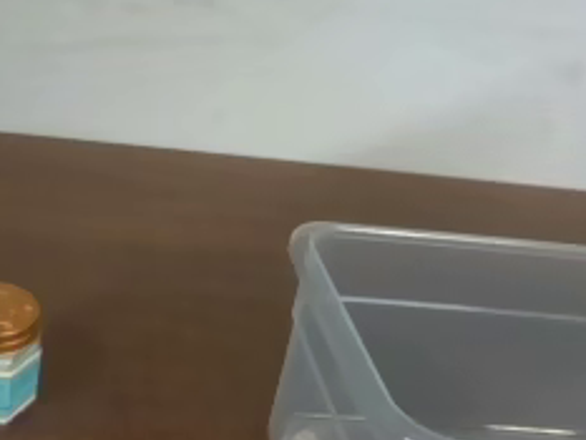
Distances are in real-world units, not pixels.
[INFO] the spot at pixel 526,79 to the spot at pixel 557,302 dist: 347mm
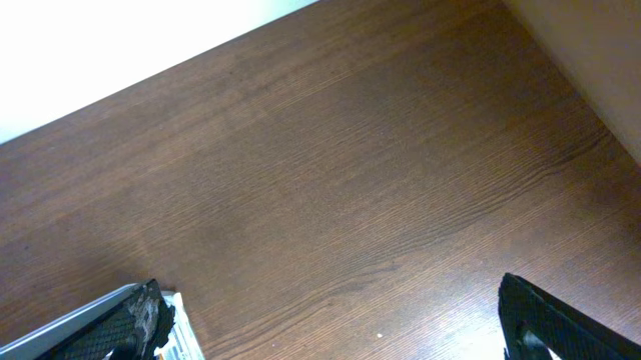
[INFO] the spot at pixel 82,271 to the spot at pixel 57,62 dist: 275mm
